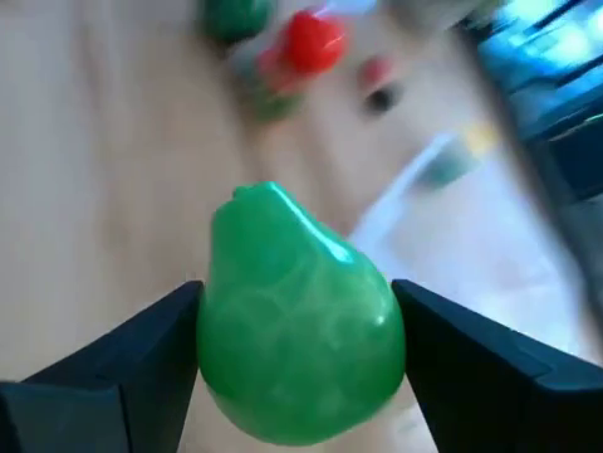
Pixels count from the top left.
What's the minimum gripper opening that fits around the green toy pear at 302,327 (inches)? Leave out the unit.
1.9
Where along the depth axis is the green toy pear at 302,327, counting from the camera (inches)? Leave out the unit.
3.1
